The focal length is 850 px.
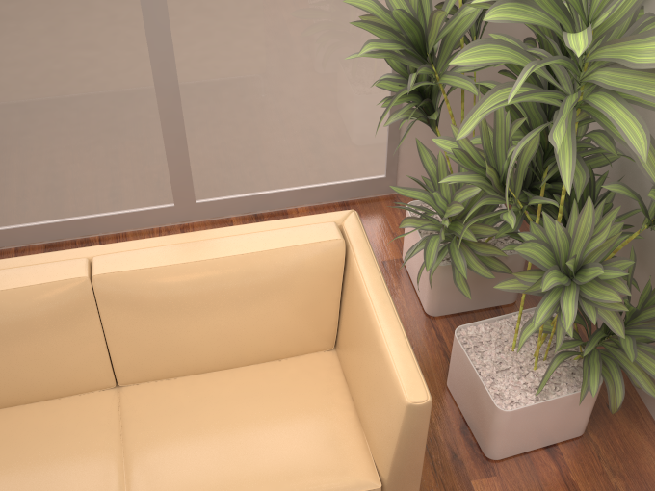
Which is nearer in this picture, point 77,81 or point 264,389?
point 264,389

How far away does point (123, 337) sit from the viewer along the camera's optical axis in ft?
8.99

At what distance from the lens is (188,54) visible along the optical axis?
11.6ft

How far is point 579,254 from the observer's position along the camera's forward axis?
234 centimetres

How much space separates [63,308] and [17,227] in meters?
1.41

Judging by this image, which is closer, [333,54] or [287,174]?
[333,54]

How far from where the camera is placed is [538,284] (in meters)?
2.40

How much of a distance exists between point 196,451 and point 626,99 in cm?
160

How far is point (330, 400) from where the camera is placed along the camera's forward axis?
2.79 m

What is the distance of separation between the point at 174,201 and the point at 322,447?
68.1 inches

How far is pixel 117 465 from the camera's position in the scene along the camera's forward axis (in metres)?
2.61

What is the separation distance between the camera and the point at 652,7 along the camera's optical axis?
2.91 m

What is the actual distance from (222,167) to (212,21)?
71 centimetres

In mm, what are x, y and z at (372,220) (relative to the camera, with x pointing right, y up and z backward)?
(217, 116, -4118)

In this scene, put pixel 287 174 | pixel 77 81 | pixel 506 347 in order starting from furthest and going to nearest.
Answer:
pixel 287 174, pixel 77 81, pixel 506 347

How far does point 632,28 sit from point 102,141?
2341mm

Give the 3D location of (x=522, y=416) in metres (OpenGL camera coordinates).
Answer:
(0.68, -0.60, -2.93)

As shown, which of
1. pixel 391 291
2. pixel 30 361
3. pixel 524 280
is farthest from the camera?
pixel 391 291

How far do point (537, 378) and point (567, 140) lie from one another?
1.24 metres

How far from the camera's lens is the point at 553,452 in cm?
311

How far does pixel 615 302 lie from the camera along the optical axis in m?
2.32

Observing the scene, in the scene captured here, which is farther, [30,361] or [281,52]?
[281,52]

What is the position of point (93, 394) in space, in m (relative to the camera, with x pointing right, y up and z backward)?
(-0.78, -0.50, -2.83)
